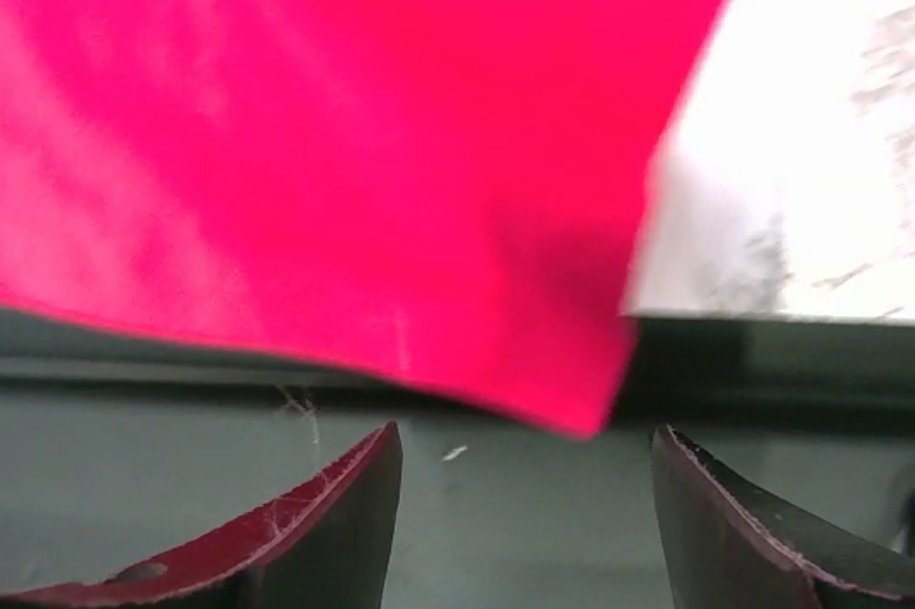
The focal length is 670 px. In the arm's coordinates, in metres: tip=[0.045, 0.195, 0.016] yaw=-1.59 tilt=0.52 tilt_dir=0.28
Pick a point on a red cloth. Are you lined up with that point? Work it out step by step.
Red cloth: pixel (361, 155)
Going straight down, the gripper lands at: (531, 429)
Offset right in the picture ≈ -0.034 m
Offset up in the picture ≈ 0.062 m
Picture right, in the arm's axes = (cos(yaw), sin(yaw)) = (cos(-1.59), sin(-1.59)) = (-0.019, -1.000)
Picture up, in the arm's axes = (-sin(yaw), cos(yaw)) = (1.000, -0.019)
Move = offset right · picture right + offset up · picture up = -0.034 · (-0.019, -1.000) + 0.062 · (1.000, -0.019) = (0.063, 0.033) m
Target = tip + move = (0.045, 0.195) + (0.063, 0.033) = (0.108, 0.228) m
Length of the move = √(0.063² + 0.033²) = 0.071 m
Lined up (within 0.02 m)? 0.071 ≥ 0.02, so no
